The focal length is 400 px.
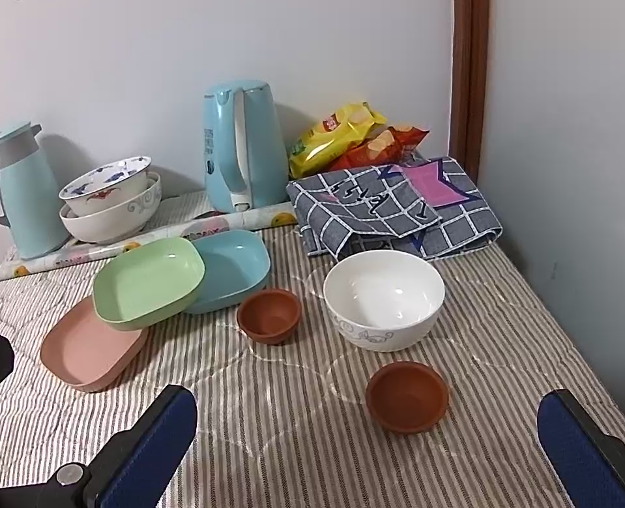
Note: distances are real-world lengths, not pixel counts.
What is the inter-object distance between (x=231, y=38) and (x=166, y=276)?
0.44m

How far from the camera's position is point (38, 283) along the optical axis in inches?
22.77

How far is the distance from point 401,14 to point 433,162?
0.31 meters

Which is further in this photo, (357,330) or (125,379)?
(125,379)

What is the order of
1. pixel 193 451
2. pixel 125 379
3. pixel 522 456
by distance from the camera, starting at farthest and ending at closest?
1. pixel 125 379
2. pixel 193 451
3. pixel 522 456

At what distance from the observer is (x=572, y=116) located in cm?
45.5

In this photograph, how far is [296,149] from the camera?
0.69m

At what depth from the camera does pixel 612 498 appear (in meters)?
0.05

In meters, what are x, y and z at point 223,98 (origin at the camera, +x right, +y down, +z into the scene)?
(-0.129, -0.215, 0.523)

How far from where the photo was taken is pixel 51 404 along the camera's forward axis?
37.8cm

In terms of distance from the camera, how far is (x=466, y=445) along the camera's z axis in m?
0.30

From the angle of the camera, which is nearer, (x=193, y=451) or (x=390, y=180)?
(x=193, y=451)

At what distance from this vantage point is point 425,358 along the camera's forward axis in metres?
0.39

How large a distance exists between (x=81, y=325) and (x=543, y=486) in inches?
21.93

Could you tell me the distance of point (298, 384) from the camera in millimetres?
382

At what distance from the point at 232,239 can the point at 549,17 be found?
573 mm

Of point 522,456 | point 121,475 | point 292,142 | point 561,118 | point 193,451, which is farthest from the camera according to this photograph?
point 292,142

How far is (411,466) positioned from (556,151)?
1.615 feet

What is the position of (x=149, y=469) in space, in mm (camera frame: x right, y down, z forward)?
(-41, 50, 81)

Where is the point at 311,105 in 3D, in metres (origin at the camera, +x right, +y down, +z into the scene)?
(-0.007, -0.281, 0.730)

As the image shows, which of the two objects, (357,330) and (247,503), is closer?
(247,503)

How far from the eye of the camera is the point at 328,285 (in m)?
0.42

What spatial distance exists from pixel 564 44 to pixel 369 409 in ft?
1.77
